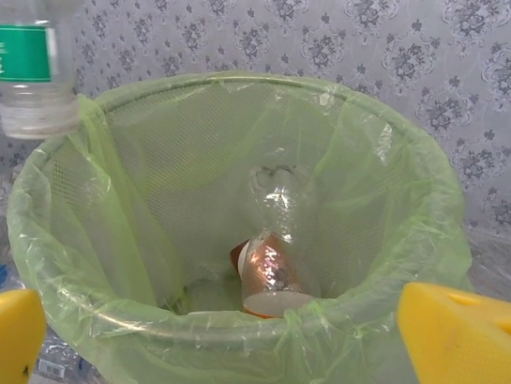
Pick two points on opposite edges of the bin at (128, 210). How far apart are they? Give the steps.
Physical size ≈ 22.7 cm
Opposite edges: (9, 230), (461, 230)
Apparent size = 461 − 9 = 452 px
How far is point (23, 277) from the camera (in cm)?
17.5
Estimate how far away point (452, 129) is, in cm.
49.4
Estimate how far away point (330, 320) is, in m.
0.138
